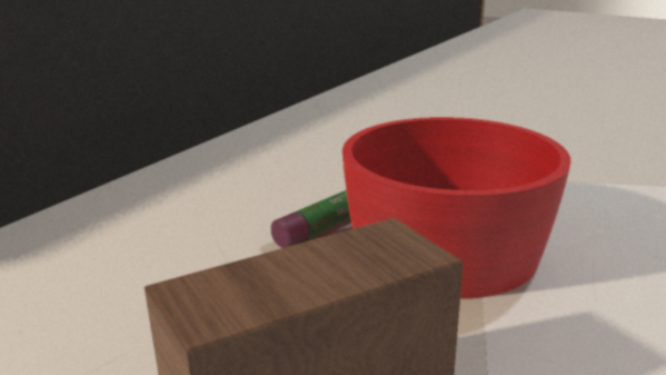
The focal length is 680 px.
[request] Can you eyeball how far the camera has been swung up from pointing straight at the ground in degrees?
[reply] 67 deg
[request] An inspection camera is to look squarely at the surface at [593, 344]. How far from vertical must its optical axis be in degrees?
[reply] 0 deg
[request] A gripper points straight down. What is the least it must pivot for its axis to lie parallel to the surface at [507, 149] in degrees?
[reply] 6 deg
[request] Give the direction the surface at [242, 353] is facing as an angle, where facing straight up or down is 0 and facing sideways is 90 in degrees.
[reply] 90 deg
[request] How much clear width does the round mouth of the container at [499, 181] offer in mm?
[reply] 99mm
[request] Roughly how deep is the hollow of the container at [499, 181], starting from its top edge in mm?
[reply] 50mm
